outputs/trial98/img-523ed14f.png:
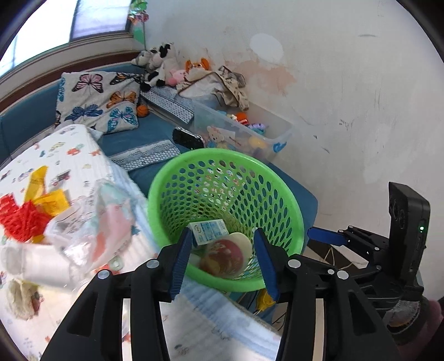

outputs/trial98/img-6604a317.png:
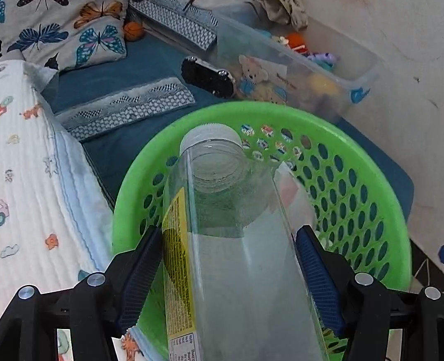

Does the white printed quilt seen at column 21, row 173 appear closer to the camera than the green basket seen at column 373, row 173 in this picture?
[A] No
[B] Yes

B

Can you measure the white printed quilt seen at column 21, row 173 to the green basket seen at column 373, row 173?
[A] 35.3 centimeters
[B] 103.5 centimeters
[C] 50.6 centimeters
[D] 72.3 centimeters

A

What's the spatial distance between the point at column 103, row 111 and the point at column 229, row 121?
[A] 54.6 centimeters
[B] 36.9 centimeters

A

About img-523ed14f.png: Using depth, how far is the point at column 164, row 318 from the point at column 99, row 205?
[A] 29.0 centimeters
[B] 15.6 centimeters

B

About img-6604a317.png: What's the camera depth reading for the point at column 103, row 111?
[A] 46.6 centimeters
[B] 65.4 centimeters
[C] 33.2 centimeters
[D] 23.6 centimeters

B

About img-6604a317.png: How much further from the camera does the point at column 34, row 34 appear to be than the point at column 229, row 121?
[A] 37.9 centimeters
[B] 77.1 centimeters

A

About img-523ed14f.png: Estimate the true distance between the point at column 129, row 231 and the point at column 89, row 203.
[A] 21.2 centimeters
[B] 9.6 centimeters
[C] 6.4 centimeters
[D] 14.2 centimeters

C

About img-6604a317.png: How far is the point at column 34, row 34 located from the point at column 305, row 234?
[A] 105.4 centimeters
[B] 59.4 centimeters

A

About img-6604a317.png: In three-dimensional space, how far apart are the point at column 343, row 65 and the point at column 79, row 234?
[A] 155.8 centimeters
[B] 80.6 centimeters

B

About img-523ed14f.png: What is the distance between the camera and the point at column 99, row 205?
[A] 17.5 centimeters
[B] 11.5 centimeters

A

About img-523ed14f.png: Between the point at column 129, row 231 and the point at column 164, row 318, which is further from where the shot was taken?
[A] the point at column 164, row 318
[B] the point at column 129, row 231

B

